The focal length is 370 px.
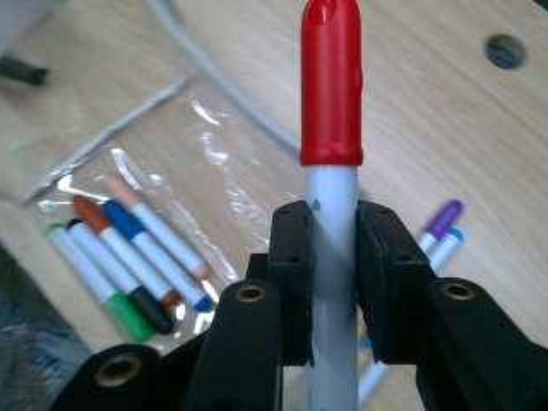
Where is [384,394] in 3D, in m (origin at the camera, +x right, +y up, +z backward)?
(0.093, -0.160, -0.307)

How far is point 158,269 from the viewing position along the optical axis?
32.6cm

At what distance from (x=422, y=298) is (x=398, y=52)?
15.55 inches

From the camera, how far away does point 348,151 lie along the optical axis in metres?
0.103

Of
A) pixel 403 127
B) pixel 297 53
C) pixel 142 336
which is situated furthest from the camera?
pixel 297 53

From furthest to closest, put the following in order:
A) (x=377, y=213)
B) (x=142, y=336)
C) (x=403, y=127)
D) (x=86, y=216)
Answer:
(x=403, y=127) → (x=86, y=216) → (x=142, y=336) → (x=377, y=213)

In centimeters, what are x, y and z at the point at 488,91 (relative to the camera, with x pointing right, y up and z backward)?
(23.4, 12.4, -38.8)

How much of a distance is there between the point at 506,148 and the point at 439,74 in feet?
0.349

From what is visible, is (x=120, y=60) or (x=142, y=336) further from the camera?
(x=120, y=60)

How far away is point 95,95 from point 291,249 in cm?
38.6

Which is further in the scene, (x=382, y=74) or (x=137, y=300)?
(x=382, y=74)

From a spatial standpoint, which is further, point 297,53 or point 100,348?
point 297,53

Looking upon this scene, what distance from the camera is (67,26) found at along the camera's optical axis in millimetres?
423

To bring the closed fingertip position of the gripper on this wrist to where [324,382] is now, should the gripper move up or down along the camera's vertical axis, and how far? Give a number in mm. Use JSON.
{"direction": "down", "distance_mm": 40}

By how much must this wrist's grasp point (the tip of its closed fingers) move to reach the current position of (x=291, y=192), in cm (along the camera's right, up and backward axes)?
(0.1, 1.9, -24.9)

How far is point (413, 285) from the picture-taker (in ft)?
0.244

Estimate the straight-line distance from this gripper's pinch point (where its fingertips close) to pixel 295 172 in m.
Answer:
0.258

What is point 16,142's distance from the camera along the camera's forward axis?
0.381m

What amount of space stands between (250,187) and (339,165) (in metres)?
0.261

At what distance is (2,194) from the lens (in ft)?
1.197

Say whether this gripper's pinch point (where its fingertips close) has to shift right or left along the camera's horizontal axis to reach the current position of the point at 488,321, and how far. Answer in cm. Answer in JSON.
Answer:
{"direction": "right", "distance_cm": 2.0}

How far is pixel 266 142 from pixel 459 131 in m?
0.202

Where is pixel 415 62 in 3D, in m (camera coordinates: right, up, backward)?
(0.156, 0.158, -0.400)

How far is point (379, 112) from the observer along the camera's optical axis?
38.3 centimetres

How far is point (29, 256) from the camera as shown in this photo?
34.6cm

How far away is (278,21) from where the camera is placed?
1.370 ft

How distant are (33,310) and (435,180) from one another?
0.418 metres
